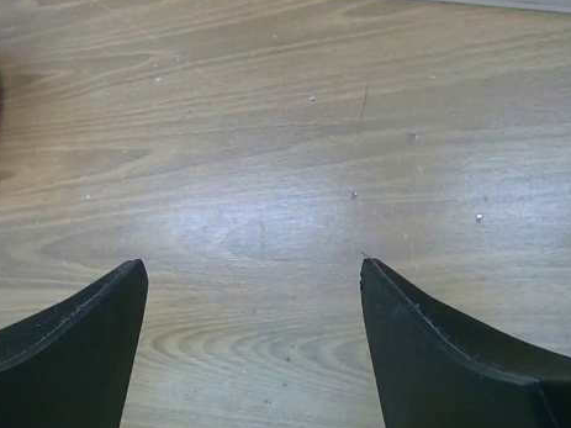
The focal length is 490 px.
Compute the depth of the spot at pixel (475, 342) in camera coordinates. approximately 3.3 inches
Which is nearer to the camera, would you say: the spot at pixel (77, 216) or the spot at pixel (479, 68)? the spot at pixel (479, 68)
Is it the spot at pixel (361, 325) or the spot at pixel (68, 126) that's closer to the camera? the spot at pixel (361, 325)
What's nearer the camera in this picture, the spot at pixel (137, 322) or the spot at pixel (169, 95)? the spot at pixel (137, 322)
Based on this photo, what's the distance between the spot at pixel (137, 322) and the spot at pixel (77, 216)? approximately 10.3 inches
